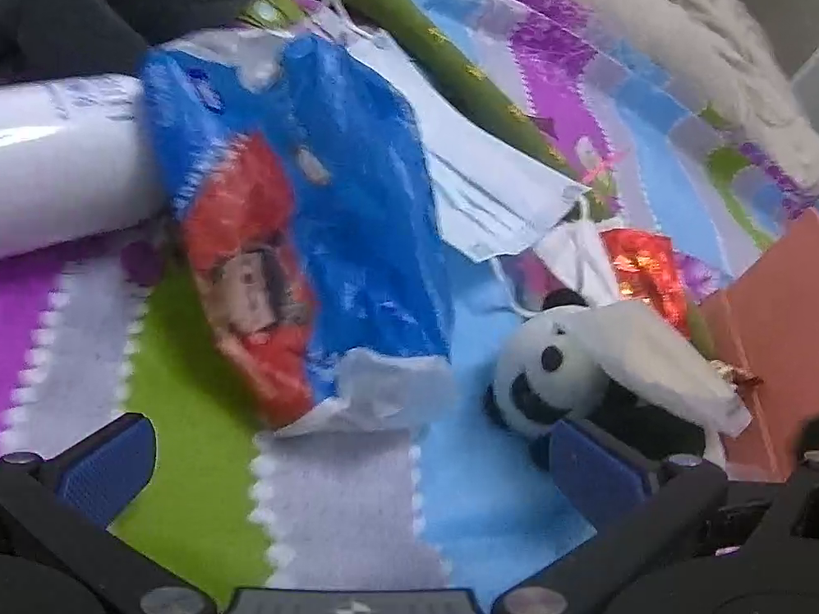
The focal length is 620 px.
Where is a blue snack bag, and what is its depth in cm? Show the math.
Location: (291, 160)
Edges: (257, 31), (361, 428)
Size in pixels = √((361 - 257)² + (428 - 31)²) = 410 px
Real size ≈ 14.5 cm
Depth = focal length × real size / size in pixels = 620 × 14.5 / 410 = 21.9 cm
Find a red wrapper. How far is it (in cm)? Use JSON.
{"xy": [642, 256], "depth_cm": 33.9}
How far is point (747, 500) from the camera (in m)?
0.078
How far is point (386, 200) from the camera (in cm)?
20.7
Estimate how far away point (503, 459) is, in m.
0.235
